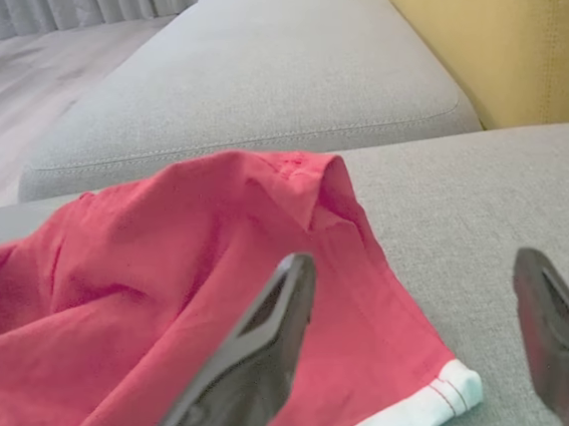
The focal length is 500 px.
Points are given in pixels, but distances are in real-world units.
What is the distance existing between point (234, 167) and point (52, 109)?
206.0 centimetres

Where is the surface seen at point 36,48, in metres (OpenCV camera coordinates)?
(-1.359, -0.924, 3.184)

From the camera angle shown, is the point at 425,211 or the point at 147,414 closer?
the point at 147,414

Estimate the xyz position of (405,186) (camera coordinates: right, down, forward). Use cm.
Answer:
(8.6, -1.9, 34.8)

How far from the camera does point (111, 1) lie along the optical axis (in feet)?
11.587

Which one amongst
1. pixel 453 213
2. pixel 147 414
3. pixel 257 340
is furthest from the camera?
pixel 453 213

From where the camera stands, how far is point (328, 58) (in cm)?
70.8

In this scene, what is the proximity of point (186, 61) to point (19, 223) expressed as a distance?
1.435 feet

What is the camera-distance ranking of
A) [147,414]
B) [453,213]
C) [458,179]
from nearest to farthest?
[147,414] < [453,213] < [458,179]

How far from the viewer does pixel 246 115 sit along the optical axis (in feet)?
1.994

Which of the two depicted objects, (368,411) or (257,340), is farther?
(368,411)

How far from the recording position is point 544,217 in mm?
281

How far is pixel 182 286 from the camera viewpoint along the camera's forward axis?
0.642ft

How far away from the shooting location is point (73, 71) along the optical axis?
8.332 feet

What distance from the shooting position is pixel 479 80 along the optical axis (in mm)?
663

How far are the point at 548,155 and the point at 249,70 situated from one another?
0.448m

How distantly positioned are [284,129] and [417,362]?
42.3 centimetres

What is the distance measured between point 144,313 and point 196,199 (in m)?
0.045

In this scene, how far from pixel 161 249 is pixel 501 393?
0.144m

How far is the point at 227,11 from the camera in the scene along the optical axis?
44.31 inches

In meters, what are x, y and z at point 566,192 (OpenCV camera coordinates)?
(0.187, -0.014, 0.300)

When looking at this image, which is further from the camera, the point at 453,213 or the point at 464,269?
the point at 453,213

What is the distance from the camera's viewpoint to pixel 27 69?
2.706 metres
